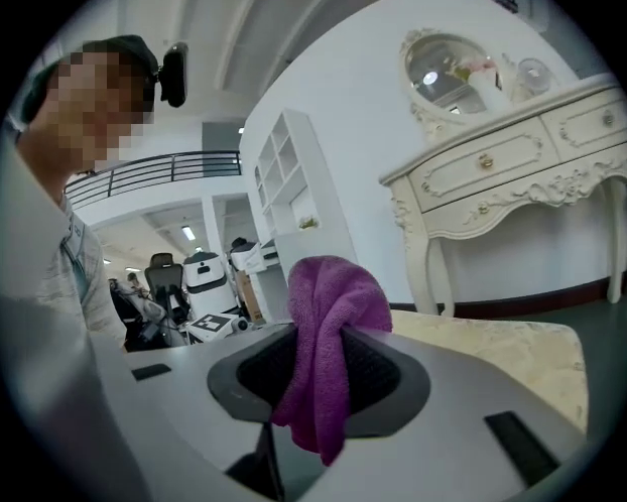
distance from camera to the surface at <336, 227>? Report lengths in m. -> 1.091
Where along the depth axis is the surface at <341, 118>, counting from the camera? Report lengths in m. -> 0.918
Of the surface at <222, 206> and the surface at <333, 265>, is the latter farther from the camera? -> no
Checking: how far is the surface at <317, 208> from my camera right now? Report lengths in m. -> 1.032
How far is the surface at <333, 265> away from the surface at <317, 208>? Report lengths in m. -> 0.954
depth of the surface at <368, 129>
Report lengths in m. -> 0.793
